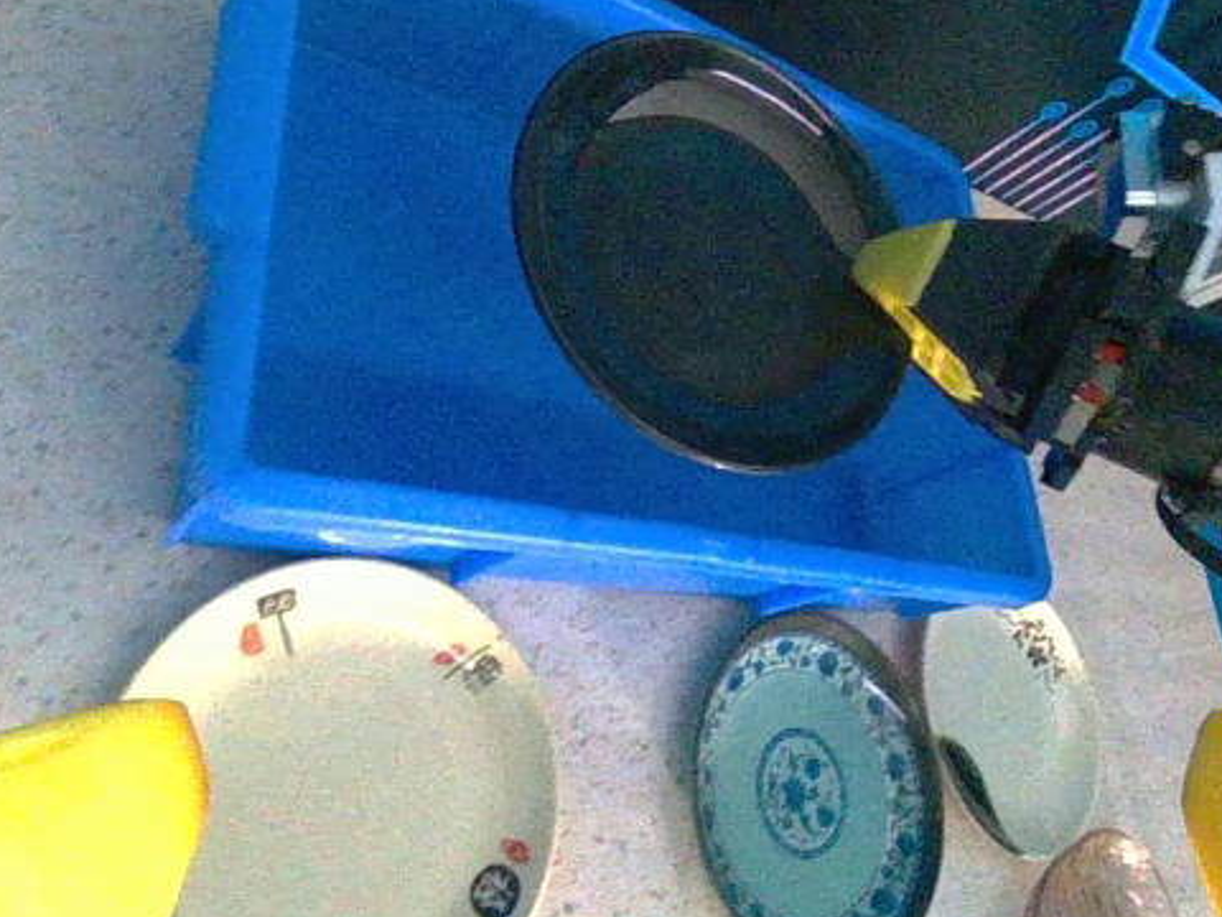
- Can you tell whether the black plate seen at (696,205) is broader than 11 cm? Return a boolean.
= true
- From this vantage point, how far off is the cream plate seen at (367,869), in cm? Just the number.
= 31.7
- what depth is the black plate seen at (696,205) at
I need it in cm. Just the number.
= 33.2
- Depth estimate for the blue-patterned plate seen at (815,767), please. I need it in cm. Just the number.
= 44.6
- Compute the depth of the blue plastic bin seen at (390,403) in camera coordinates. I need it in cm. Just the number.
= 37.6
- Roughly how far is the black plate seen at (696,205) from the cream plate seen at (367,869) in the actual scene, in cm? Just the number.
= 24.1
